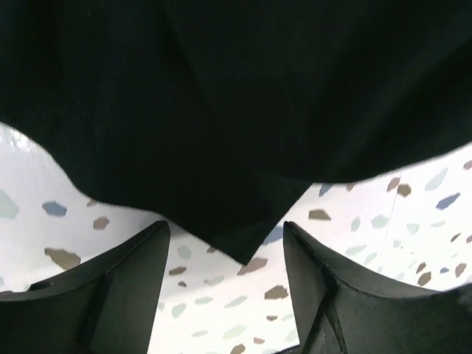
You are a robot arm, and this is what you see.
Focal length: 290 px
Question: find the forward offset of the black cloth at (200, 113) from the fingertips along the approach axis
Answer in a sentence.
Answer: Along where the gripper points, the separation between its tips and the black cloth is 0.9 inches.

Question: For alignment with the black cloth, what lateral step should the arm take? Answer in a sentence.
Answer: With respect to the gripper tips, the lateral displacement of the black cloth is 0.4 inches to the left.

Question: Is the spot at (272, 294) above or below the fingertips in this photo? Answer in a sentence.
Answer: The spot at (272, 294) appears below the fingertips in the photo.

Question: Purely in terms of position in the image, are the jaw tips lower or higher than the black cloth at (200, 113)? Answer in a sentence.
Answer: The jaw tips are lower in the image.

